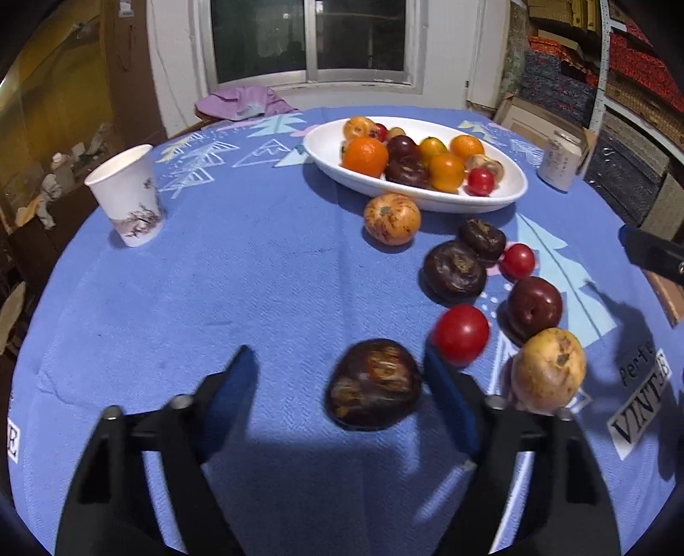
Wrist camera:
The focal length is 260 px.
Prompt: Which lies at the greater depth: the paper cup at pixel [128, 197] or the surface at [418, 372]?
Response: paper cup at pixel [128, 197]

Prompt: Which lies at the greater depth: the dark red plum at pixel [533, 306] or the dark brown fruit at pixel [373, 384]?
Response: dark red plum

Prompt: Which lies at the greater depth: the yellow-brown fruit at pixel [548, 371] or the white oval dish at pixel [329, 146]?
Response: white oval dish

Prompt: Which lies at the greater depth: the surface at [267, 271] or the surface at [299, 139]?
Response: surface at [299, 139]

